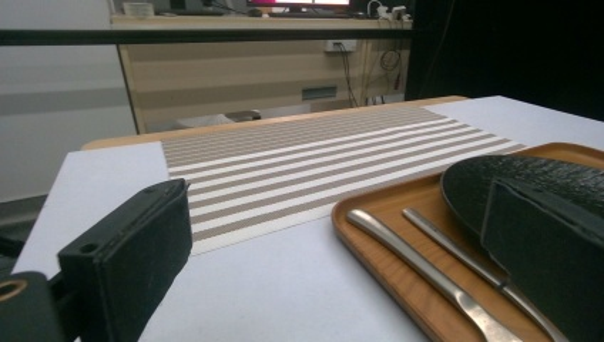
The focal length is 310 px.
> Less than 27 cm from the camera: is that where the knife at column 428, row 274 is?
Yes.
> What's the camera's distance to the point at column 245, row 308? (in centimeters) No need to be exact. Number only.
18
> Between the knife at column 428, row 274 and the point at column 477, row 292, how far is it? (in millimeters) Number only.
31
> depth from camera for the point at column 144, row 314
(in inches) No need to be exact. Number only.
3
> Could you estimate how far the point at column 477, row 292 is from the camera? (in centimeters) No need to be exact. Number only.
19
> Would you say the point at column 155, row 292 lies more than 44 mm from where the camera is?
Yes.
